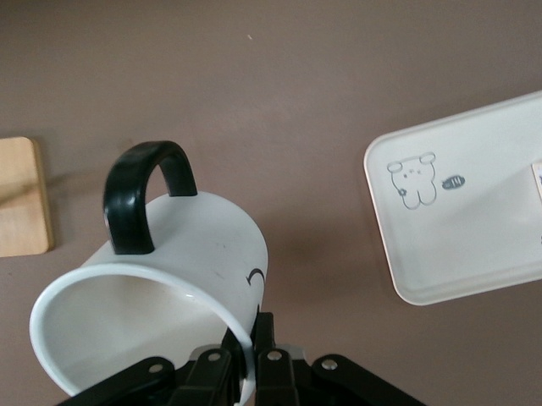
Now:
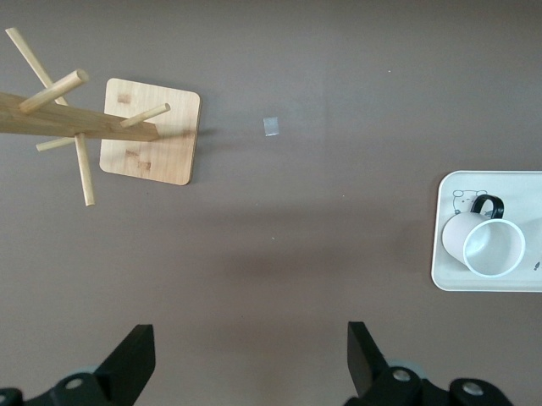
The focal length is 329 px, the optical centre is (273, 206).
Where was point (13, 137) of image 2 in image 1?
out of view
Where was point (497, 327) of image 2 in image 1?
[516, 338]
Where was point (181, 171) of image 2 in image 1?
[35, 236]
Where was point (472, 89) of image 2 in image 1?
[366, 26]
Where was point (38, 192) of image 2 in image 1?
out of view
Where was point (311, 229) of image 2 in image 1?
hidden
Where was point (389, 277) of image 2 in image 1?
[338, 304]
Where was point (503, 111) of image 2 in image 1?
[417, 41]
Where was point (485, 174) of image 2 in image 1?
[423, 131]
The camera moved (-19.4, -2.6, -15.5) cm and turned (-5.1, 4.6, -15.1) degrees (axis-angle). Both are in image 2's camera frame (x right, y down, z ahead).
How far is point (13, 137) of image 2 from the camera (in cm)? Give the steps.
In image 1: out of view, so can't triangulate
Estimated depth ≈ 58.1 cm
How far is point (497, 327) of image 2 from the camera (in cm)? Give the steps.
In image 1: (516, 338)
Lens distortion: small
Without the rotation = (516, 338) rotated by (5.1, -4.6, 15.1) degrees = (435, 350)
Shift in x = 435 - 497 = -62 px
Pixels from centre = 435 - 273 = 162 px
Depth = (focal length × move right - pixels from centre × move ahead) / shift = (329 × (-19.4) - 162 × (-15.5)) / (-62) = (-6382.6 - (-2511)) / (-62) = -3871.6 / (-62) = 62.4 cm
